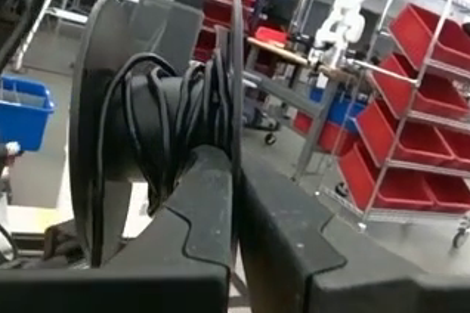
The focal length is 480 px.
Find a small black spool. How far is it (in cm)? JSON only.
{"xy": [148, 136], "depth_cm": 11.9}
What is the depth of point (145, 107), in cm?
12.1
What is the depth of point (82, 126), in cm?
11.3
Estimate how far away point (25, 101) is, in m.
2.079
